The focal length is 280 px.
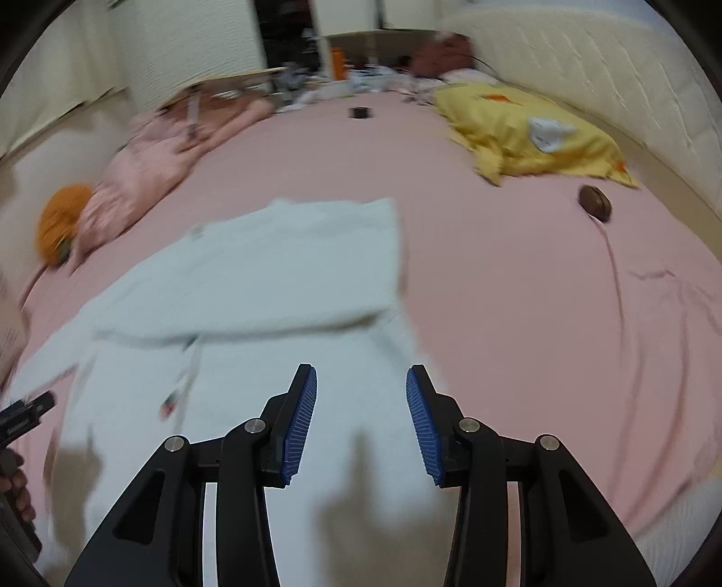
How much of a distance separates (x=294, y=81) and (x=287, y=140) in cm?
86.2

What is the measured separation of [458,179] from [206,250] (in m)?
0.415

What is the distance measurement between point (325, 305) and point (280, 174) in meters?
0.396

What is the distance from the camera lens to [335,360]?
222 mm

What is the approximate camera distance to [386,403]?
0.622ft

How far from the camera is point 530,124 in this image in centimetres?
34.7

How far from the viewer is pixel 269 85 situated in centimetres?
111.5

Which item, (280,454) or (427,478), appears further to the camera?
(427,478)

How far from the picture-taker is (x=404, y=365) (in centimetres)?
20.2

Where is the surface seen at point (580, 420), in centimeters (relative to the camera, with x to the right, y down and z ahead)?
(17.5, 9.3, 15.2)

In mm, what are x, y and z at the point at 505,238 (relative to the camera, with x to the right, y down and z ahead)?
(177, -78, 299)

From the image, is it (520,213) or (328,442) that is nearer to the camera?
(328,442)

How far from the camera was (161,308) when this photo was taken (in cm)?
29.9

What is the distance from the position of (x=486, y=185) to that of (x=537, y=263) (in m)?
0.192

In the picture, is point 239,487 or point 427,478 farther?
point 427,478

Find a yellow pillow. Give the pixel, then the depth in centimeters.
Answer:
(533, 131), 35.1 centimeters

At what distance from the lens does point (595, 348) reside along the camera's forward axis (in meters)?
0.186

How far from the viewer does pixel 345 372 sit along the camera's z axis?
0.213 meters
